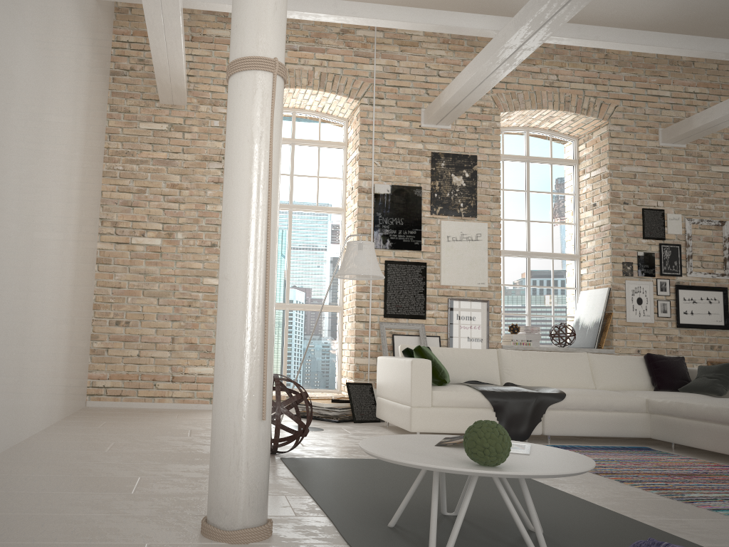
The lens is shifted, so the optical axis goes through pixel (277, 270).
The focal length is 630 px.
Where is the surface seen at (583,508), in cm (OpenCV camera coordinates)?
(148, 116, 307)

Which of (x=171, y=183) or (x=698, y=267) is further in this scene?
(x=698, y=267)

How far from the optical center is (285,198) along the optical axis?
8.18 metres

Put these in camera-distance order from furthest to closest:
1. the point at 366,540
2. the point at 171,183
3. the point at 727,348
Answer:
the point at 727,348
the point at 171,183
the point at 366,540

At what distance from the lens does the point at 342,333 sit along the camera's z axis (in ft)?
26.3

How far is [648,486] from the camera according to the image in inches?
146

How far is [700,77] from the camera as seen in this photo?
8295 mm

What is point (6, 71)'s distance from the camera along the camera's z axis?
3.75m

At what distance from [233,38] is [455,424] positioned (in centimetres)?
380

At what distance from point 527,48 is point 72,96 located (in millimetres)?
4077

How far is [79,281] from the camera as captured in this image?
6.24 metres

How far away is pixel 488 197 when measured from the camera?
7.76 m

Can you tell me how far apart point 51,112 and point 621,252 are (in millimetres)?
6798

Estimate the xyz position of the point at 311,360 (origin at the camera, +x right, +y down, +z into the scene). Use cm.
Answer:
(43, 114, 799)

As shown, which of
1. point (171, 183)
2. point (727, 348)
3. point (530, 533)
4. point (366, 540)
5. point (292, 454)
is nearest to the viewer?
point (366, 540)

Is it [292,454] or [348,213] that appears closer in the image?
[292,454]

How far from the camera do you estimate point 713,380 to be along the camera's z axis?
5734mm

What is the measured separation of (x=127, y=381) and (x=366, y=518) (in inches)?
186

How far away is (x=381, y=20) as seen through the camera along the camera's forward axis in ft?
21.4

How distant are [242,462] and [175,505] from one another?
0.66 m

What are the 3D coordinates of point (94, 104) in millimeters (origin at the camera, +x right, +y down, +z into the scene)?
(-1882, -1709, 6539)

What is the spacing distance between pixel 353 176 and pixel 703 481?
495 cm
